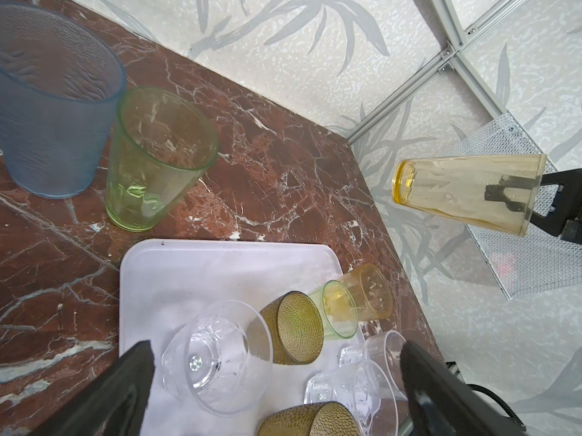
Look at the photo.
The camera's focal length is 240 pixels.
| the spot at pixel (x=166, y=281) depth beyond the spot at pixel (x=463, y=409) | 0.209 m |
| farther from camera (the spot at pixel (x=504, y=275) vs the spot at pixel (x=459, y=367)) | the spot at pixel (x=459, y=367) |
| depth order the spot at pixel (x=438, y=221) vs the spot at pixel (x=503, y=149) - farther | the spot at pixel (x=438, y=221) |
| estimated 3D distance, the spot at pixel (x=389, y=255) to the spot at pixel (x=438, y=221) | 0.181 m |
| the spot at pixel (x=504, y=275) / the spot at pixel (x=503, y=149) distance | 0.284 m |
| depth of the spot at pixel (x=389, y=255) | 0.716 m |
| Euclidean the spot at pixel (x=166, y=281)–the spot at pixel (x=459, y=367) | 0.791 m |
